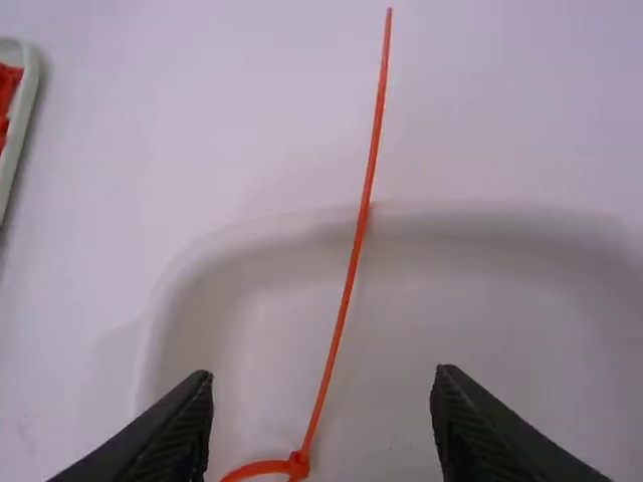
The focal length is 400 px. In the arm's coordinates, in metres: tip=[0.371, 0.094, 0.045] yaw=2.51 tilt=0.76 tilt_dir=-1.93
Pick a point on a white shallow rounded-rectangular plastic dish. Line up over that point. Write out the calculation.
White shallow rounded-rectangular plastic dish: at (520, 296)
Spot straight below the gripper: (373, 374)
Offset right in the picture ~ 0.063 m
Offset up in the picture ~ 0.031 m
Picture right, in the arm's axes = (cos(yaw), sin(yaw)) = (cos(2.51), sin(2.51)) = (-0.807, 0.590)
Picture up, in the arm's axes = (-sin(yaw), cos(yaw)) = (-0.590, -0.807)
Move = offset right * picture right + offset up * picture up = 0.063 * (-0.807, 0.590) + 0.031 * (-0.590, -0.807) = (-0.069, 0.012) m
Goal = tip + move = (0.371, 0.094) + (-0.069, 0.012) = (0.302, 0.106) m
Length of the move = sqrt((-0.069)**2 + 0.012**2) = 0.070 m
Already lined up (within 0.02 m)? 0.070 >= 0.02, so no
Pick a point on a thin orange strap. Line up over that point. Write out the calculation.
Thin orange strap: at (295, 467)
Spot straight below the gripper: (373, 374)
Offset right in the picture ~ -0.034 m
Offset up in the picture ~ -0.037 m
Picture right, in the arm's axes = (cos(yaw), sin(yaw)) = (cos(2.51), sin(2.51)) = (-0.807, 0.590)
Picture up, in the arm's axes = (-sin(yaw), cos(yaw)) = (-0.590, -0.807)
Move = offset right * picture right + offset up * picture up = -0.034 * (-0.807, 0.590) + (-0.037) * (-0.590, -0.807) = (0.049, 0.010) m
Goal = tip + move = (0.371, 0.094) + (0.049, 0.010) = (0.420, 0.104) m
Length of the move = sqrt(0.049**2 + 0.010**2) = 0.050 m
Already lined up (within 0.02 m)? 0.050 >= 0.02, so no
